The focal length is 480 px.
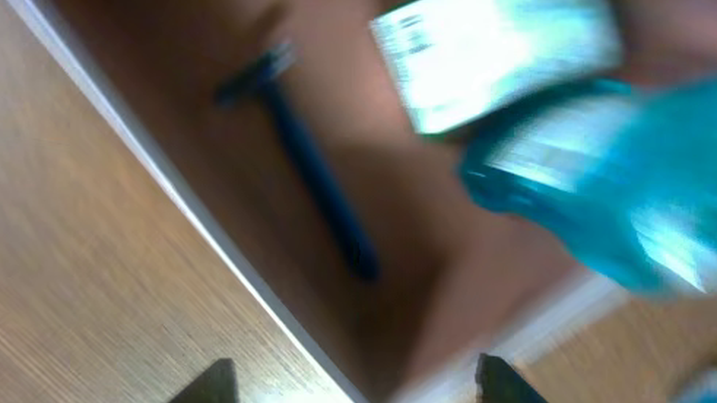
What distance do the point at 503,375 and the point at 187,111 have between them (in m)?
0.18

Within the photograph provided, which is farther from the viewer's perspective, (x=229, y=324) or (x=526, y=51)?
(x=229, y=324)

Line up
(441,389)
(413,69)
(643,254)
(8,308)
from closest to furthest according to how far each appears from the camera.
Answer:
(643,254), (441,389), (413,69), (8,308)

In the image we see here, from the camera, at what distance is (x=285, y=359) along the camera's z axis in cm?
24.8

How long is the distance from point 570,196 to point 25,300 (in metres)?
0.25

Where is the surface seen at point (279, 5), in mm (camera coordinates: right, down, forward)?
(-35, -88, 212)

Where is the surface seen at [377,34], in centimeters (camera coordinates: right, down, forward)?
(0.9, -7.7, 21.9)

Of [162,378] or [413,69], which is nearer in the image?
[413,69]

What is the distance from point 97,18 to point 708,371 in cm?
37.3

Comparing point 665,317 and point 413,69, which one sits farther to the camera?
point 665,317

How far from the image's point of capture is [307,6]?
0.700 feet

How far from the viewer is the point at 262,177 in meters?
0.23

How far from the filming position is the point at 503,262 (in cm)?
20.5

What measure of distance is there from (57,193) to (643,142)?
0.773 feet

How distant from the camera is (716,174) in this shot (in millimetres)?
106

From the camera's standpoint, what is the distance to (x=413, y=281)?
0.781ft

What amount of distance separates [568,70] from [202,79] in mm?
163

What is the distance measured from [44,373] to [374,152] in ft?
0.67

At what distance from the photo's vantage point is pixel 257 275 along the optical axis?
145 mm

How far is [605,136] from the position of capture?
14.0 centimetres

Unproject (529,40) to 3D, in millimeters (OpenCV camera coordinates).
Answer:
(73, -69, 205)

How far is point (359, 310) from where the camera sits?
231mm

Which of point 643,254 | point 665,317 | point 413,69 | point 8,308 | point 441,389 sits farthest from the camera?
point 665,317
